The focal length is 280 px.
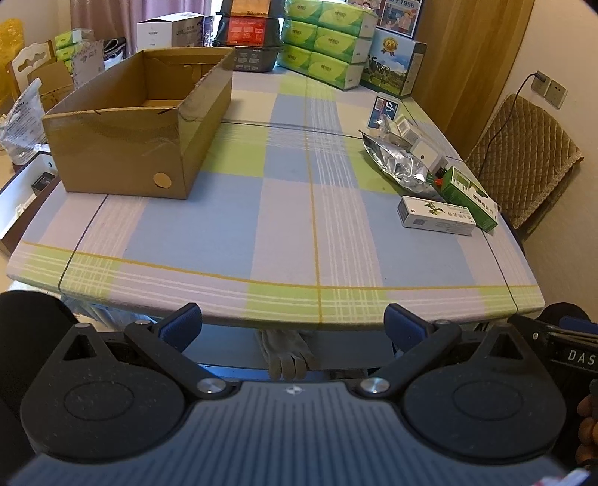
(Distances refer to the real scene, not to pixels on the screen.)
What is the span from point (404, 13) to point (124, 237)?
0.881 meters

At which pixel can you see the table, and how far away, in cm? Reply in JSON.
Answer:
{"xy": [261, 231], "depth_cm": 32.7}

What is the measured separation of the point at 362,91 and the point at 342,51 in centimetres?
14.8

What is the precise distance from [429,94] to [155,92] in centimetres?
93.2

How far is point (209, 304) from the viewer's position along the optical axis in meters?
0.255

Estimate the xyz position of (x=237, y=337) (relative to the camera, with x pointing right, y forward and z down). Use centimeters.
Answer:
(-13.9, 64.3, 24.3)

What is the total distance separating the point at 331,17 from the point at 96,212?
0.726 metres

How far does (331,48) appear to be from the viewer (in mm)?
641

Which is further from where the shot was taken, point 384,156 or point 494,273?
point 384,156

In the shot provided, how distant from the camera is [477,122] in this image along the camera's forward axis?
0.954 meters

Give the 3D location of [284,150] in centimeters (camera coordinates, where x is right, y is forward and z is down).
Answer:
(-1.6, 45.4, -14.7)

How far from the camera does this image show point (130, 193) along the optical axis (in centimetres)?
32.5

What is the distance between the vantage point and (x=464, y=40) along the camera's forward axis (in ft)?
2.228

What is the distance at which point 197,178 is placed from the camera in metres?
0.373

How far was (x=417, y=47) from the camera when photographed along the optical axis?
1.995 feet

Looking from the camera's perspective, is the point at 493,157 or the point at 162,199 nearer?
the point at 162,199

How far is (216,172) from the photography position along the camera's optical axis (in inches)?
15.34

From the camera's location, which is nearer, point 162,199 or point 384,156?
point 162,199
